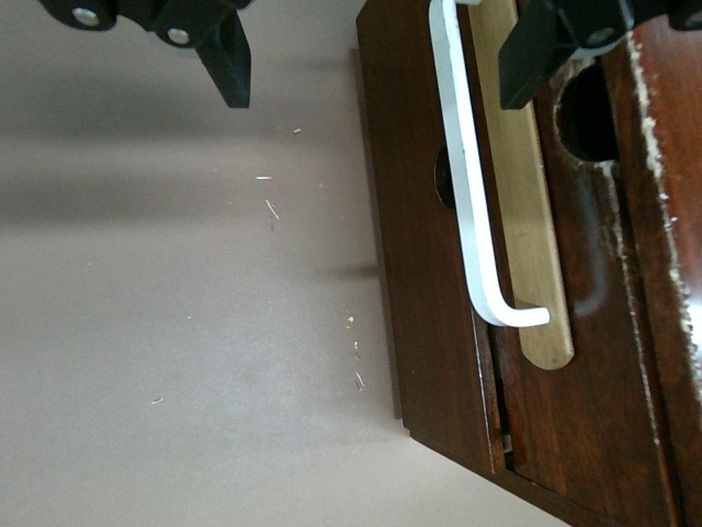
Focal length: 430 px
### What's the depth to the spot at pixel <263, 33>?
Approximately 32.7 centimeters.

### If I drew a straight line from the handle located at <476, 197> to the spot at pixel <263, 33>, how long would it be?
About 23.9 centimeters.

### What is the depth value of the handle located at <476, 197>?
Roughly 18.4 centimeters.

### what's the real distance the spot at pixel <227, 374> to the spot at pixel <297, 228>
Best guess: 11.4 centimeters.

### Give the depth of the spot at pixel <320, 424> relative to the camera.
It's roughly 30.2 centimeters from the lens.

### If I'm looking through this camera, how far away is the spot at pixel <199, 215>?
29.3 centimeters.

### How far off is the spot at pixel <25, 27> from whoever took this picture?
I'd estimate 27.1 centimeters.

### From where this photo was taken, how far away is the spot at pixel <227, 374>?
Around 28.5 centimeters.

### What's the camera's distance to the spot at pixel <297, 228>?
31.6 centimeters, roughly.

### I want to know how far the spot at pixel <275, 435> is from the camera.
I'd say 29.0 centimeters.

